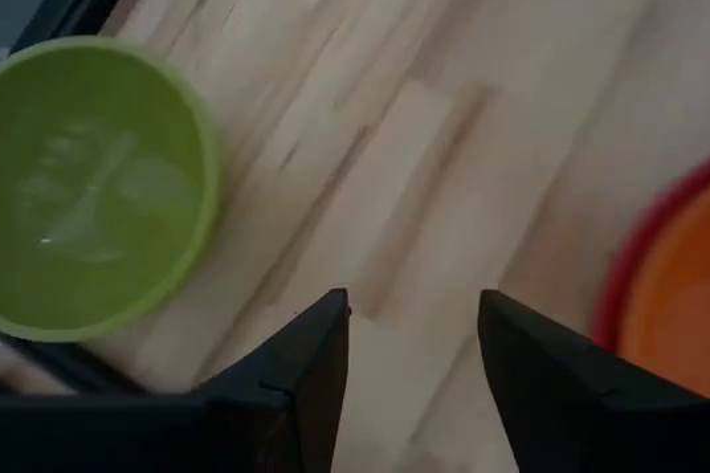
<question>Give the sideways, vertical and forward/back distances from the fingertips to the orange bowl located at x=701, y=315. No need to be exact.</question>
<answer>Right: 18 centimetres, then down: 7 centimetres, then forward: 13 centimetres</answer>
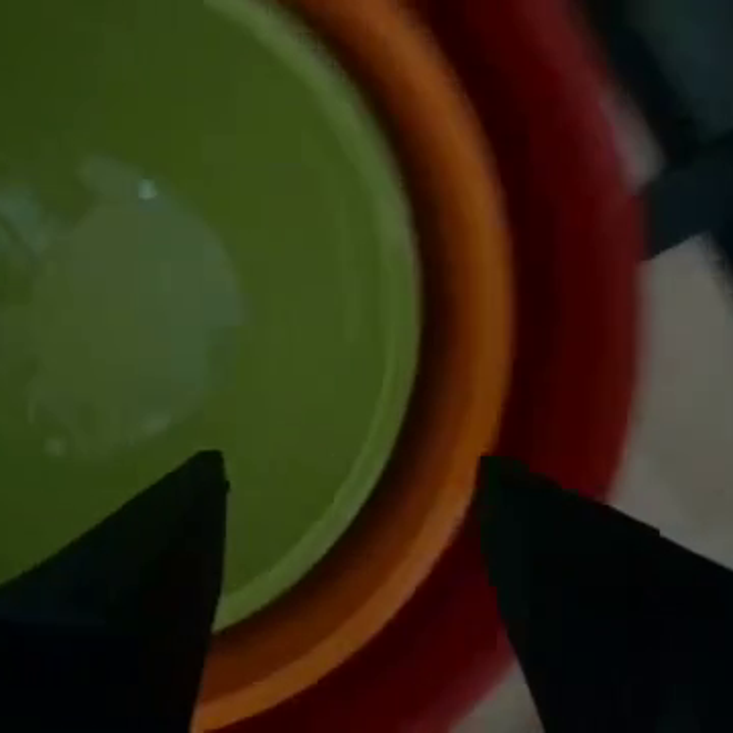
<question>Give the sideways, vertical and forward/back distances from the fingertips to the orange bowl located at x=286, y=648. No need to be exact.</question>
<answer>Left: 2 centimetres, then down: 7 centimetres, then forward: 4 centimetres</answer>
